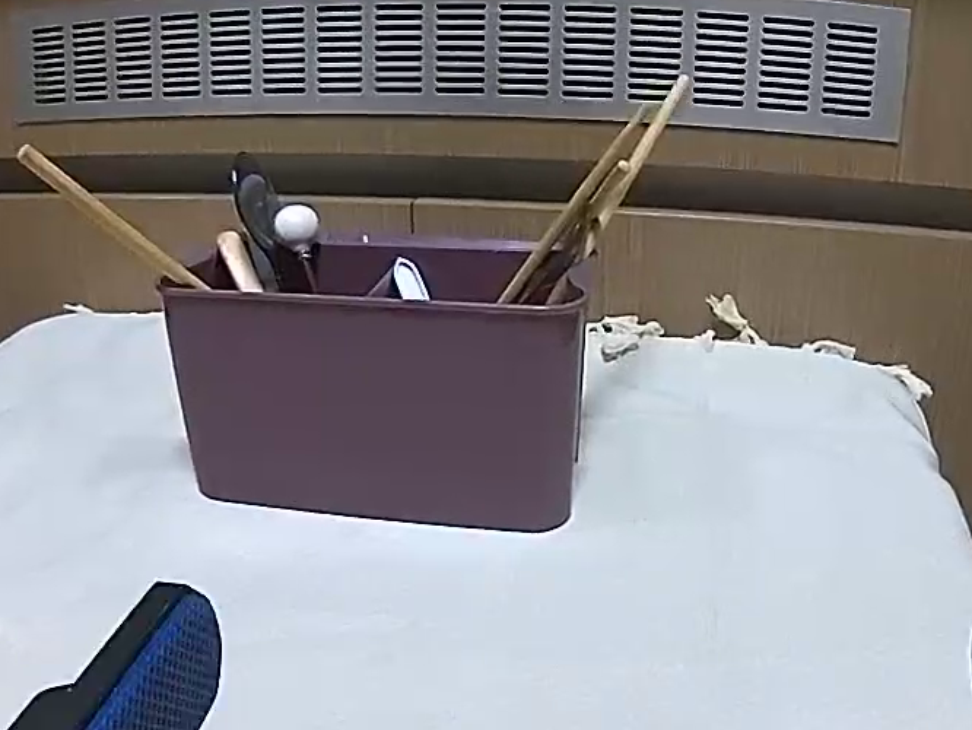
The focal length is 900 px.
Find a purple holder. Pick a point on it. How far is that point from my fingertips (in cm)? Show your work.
Where the fingertips would meet: pixel (603, 572), depth ~ 12.9 cm
Purple holder: pixel (435, 410), depth ~ 36.2 cm
Forward = object depth - fingertip depth = 36.2 - 12.9 = 23.3 cm
Right of the fingertips ~ -6.7 cm
Down from the fingertips ~ -0.1 cm
Total distance = sqrt(forward**2 + right**2 + down**2) = sqrt(23.3**2 + (-6.7)**2 + (-0.1)**2) = 24.2 cm
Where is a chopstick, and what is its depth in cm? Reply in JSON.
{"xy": [102, 219], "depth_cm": 32.3}
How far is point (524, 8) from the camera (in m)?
0.491
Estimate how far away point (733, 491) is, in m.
0.417
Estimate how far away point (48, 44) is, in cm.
51.5
